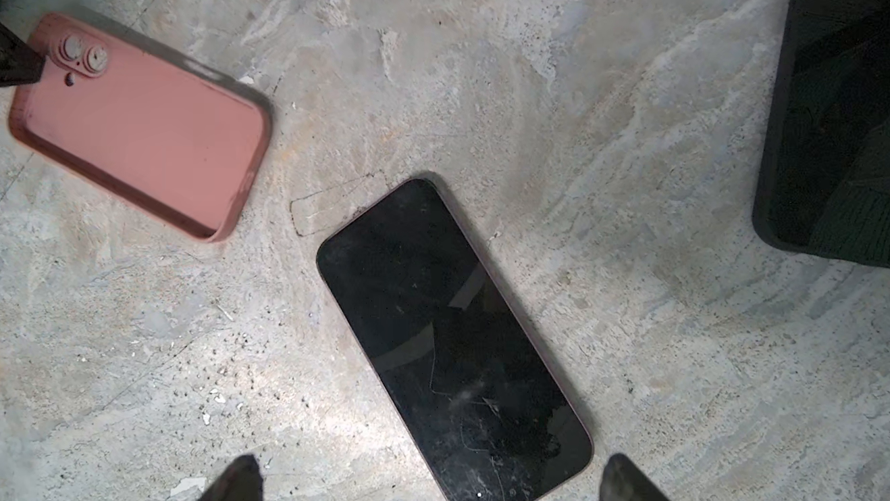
How wide is the phone seen at (452, 351), so I know how far to open the claw in cm? Digits only. Answer: 7.1
What's the camera's distance to the phone seen at (452, 351) in cm? Digits only. Answer: 21.5
